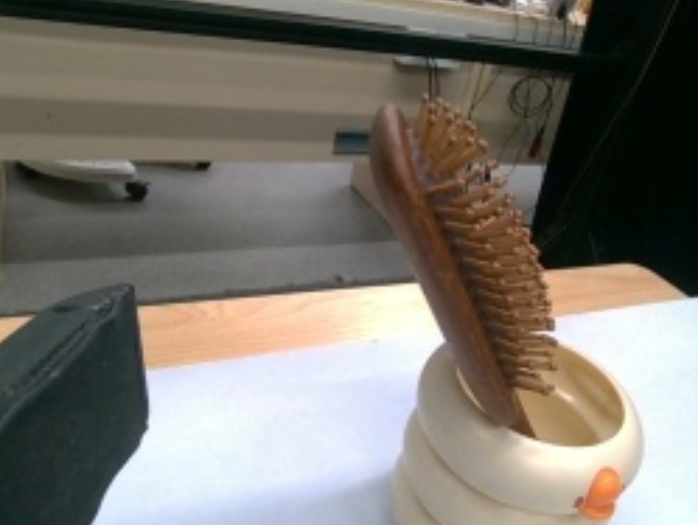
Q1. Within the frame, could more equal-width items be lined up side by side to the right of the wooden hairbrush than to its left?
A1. no

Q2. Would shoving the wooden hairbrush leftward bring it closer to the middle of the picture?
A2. yes

